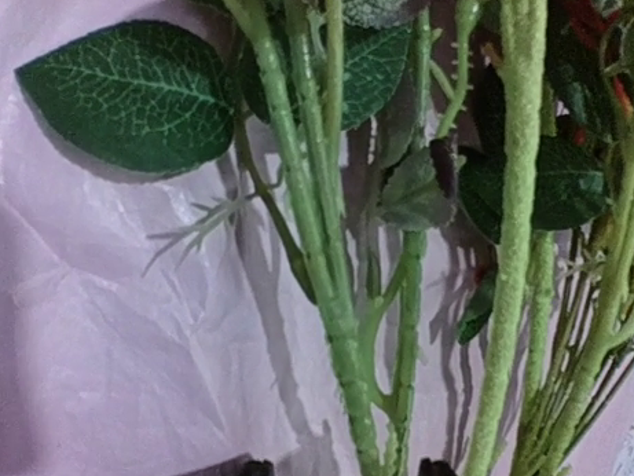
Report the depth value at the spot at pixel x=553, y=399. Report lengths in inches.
5.8
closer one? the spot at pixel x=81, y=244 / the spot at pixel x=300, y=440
spot at pixel x=81, y=244
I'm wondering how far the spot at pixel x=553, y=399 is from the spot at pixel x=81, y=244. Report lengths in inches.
6.1
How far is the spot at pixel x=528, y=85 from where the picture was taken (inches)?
3.6
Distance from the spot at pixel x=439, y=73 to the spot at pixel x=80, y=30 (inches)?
3.1
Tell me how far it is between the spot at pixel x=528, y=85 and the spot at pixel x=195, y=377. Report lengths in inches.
3.7
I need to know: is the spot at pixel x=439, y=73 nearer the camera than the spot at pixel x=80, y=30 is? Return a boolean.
false
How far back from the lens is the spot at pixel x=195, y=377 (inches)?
3.6
